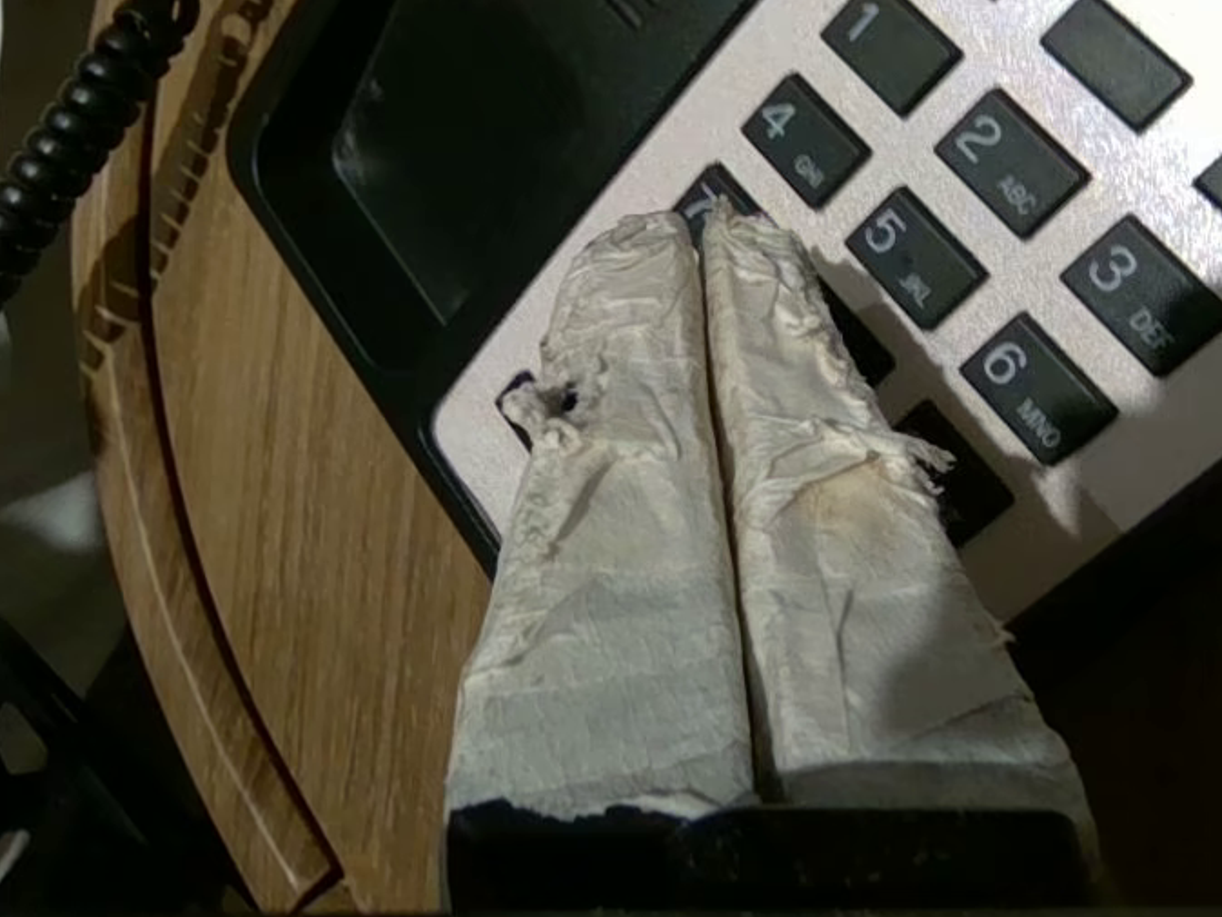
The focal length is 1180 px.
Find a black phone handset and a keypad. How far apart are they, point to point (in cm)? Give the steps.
Black phone handset: pixel (28, 200), depth ≈ 27.2 cm
Keypad: pixel (916, 258), depth ≈ 13.9 cm
Difference in the image plane ≈ 17.1 cm
Depth difference = 27.2 − 13.9 = 13.3 cm
Distance = √(difference in the image plane² + depth difference²) = √(17.1² + 13.3²) = 21.7 cm
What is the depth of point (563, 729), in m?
0.07
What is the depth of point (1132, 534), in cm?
12.7
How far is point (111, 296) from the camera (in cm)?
28.2
